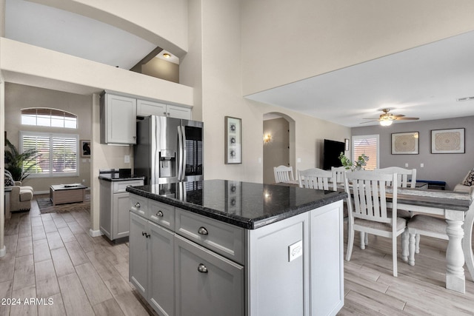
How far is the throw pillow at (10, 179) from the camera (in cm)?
503.9
